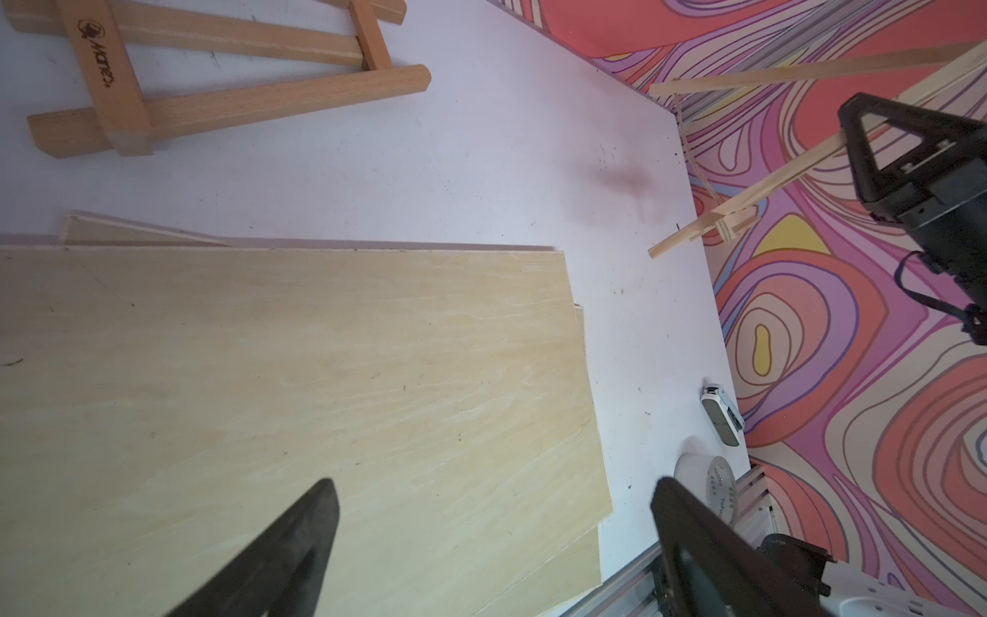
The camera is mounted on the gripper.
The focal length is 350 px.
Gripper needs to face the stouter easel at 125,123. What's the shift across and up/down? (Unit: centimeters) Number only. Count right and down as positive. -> [-21.1, -8.5]
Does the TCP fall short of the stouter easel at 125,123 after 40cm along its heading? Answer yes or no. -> no
